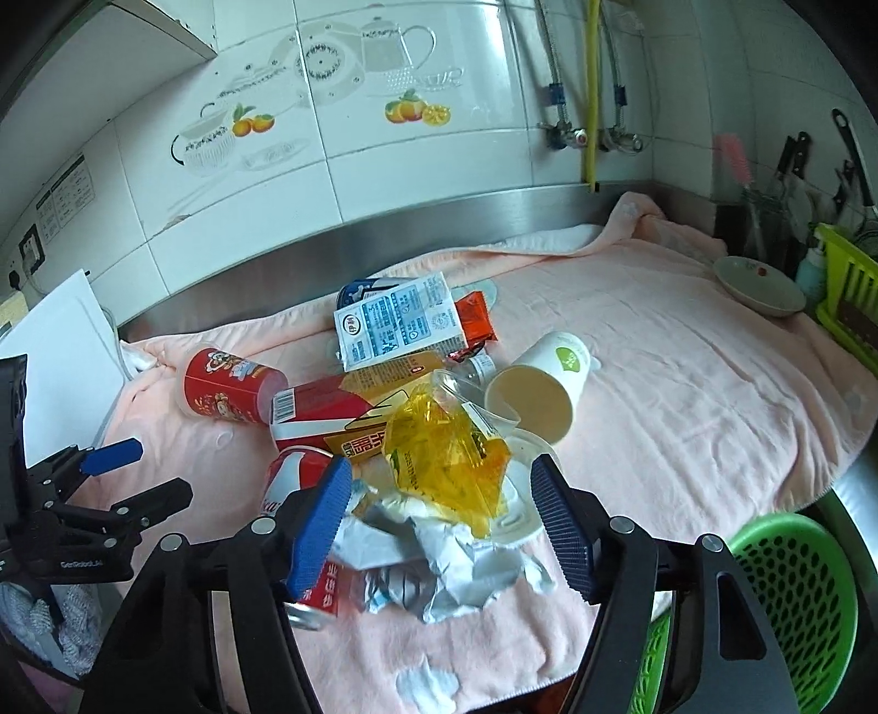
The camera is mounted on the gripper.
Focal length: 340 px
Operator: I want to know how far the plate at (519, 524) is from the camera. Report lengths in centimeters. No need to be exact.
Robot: roughly 20 centimeters
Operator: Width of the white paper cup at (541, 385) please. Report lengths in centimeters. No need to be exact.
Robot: roughly 5 centimeters
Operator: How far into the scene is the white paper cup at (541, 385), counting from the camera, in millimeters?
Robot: roughly 215 millimeters
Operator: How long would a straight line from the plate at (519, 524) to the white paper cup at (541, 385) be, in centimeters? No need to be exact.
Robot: roughly 9 centimeters
